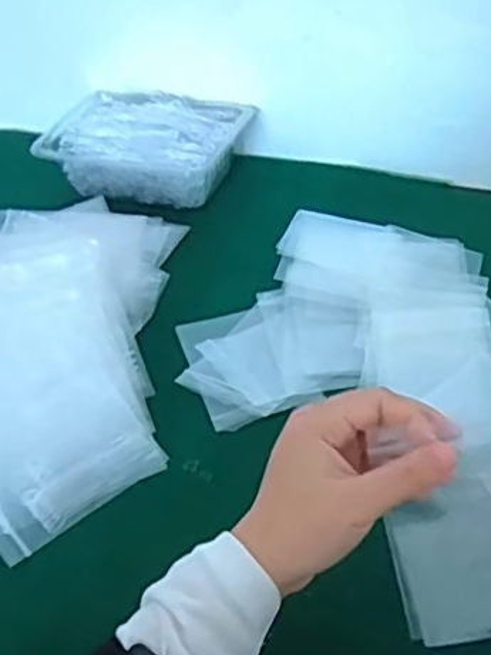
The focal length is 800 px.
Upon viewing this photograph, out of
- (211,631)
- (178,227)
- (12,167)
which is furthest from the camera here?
(12,167)

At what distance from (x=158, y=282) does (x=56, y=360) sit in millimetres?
150

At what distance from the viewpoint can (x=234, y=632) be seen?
353 millimetres

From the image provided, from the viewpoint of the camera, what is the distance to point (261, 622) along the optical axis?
362 mm

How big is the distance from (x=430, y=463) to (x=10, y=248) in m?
0.406

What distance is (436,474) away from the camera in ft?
1.178

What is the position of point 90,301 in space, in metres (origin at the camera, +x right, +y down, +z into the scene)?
(-0.106, -0.016, 0.568)

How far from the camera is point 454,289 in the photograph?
0.607m

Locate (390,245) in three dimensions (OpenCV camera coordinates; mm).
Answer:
(116, -64, 643)

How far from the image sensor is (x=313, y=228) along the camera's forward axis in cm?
65.6

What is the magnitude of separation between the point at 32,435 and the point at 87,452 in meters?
0.036

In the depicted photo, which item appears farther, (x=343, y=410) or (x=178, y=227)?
(x=178, y=227)

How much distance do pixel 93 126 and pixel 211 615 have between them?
536 mm

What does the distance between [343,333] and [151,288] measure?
160 mm

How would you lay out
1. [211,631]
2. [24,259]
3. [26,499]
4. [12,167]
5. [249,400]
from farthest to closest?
[12,167]
[24,259]
[249,400]
[26,499]
[211,631]

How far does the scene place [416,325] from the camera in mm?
589

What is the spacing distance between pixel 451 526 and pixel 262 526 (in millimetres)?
139

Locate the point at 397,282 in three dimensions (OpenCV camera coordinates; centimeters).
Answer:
(11.7, -3.4, 61.9)

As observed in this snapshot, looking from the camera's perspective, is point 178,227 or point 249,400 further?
point 178,227

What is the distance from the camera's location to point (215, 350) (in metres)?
0.594

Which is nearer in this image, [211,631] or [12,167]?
[211,631]

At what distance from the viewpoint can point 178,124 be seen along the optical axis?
767 millimetres

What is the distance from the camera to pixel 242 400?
558 millimetres
